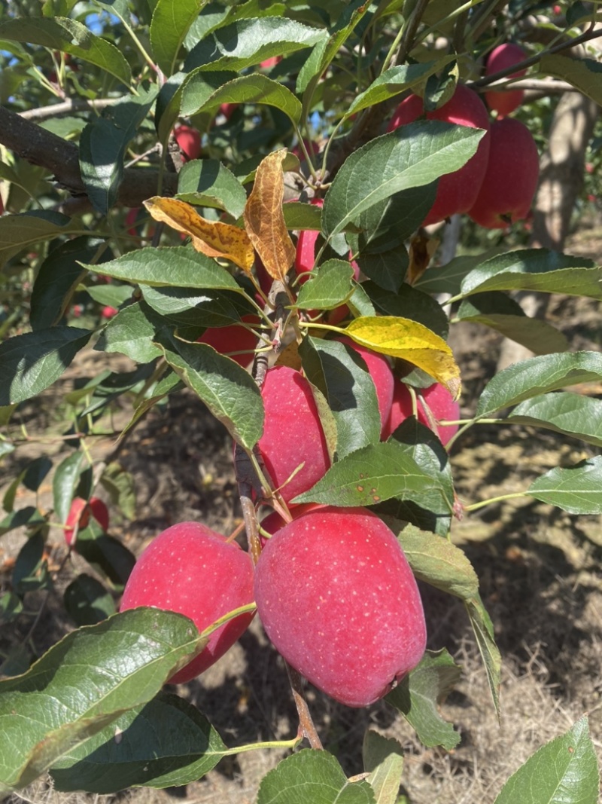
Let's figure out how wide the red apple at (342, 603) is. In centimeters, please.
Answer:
roughly 7 cm
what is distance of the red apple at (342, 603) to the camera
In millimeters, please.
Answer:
roughly 345 mm
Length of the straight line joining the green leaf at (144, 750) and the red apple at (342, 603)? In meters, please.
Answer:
roughly 0.12 m
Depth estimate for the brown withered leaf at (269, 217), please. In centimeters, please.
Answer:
roughly 37 cm
